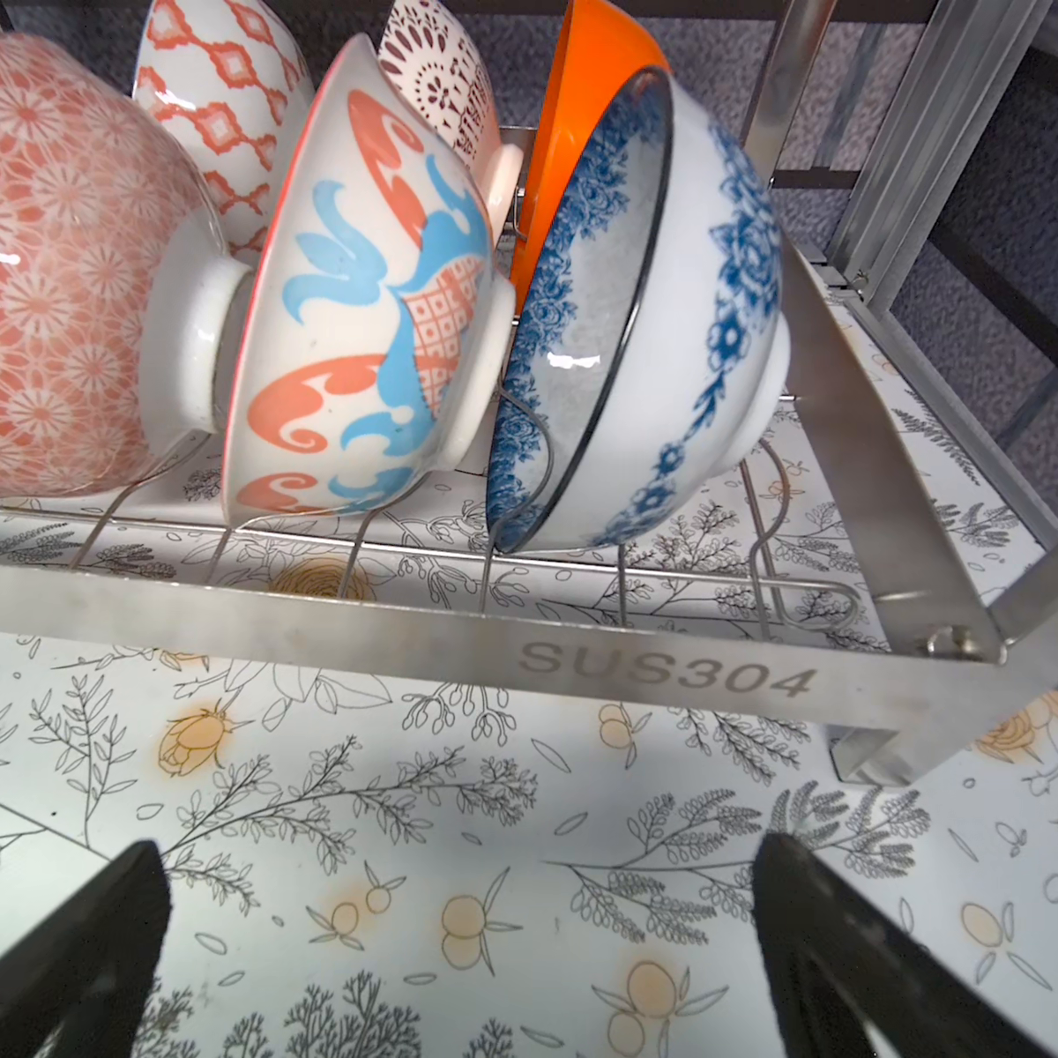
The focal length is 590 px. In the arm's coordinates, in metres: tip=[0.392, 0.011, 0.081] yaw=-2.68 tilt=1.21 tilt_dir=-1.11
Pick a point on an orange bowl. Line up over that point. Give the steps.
Orange bowl: at (603, 49)
Going straight down, the gripper lands at: (457, 959)
Error right in the image ~ 0.047 m
Error up in the image ~ 0.219 m
Image right, in the arm's axes = (cos(yaw), sin(yaw)) = (cos(-2.68), sin(-2.68)) = (-0.895, -0.445)
Image up, in the arm's axes = (-sin(yaw), cos(yaw)) = (0.445, -0.895)
Move = error right * image right + error up * image up = 0.047 * (-0.895, -0.445) + 0.219 * (0.445, -0.895) = (0.055, -0.217) m
Target = tip + move = (0.392, 0.011) + (0.055, -0.217) = (0.447, -0.206) m
Length of the move = sqrt(0.055**2 + (-0.217)**2) = 0.224 m
Lined up to begin with (within 0.02 m)? 0.224 >= 0.02, so no
